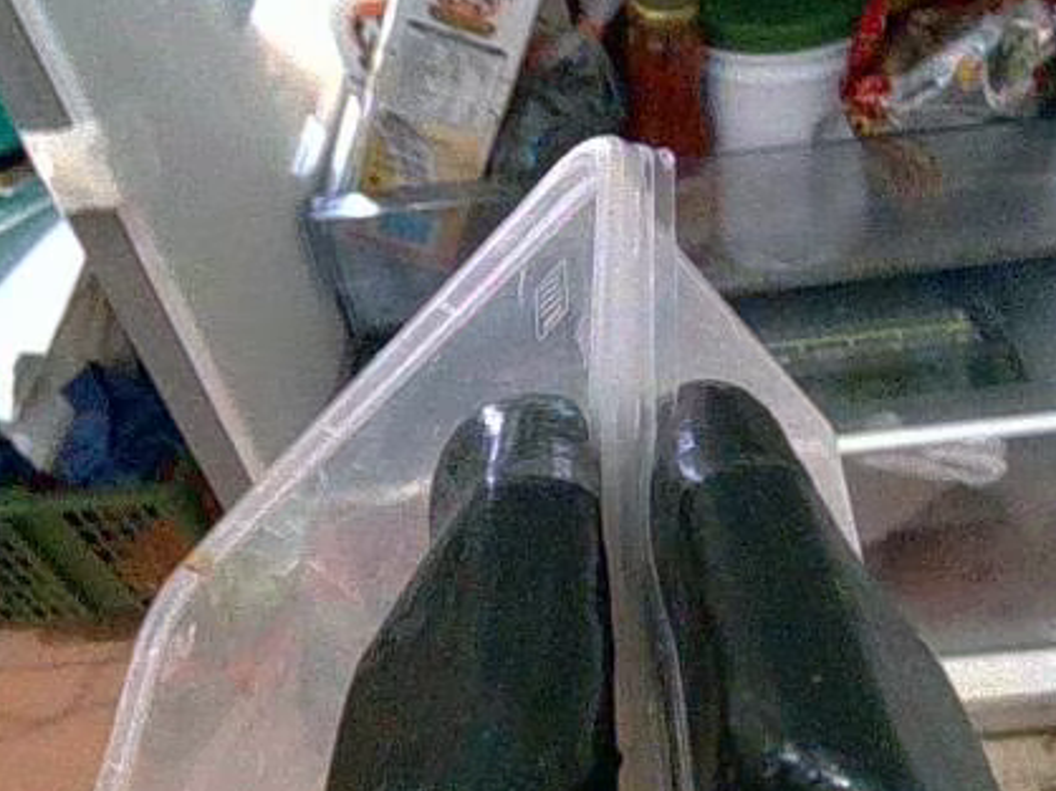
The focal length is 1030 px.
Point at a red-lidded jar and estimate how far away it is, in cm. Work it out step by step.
Position in the image: (668, 61)
Opposite edges: (625, 70), (703, 67)
Apparent size = sqrt((703 - 625)**2 + (70 - 67)**2) = 78 px
True size ~ 4.1 cm
Depth = focal length * true size / apparent size = 1030 * 4.1 / 78 = 54.1 cm
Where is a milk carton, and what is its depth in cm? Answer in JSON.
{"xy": [440, 41], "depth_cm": 51.6}
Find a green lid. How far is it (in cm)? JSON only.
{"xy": [776, 6], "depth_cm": 53.0}
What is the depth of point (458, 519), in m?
0.077
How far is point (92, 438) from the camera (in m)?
0.719
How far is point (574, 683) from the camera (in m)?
0.062
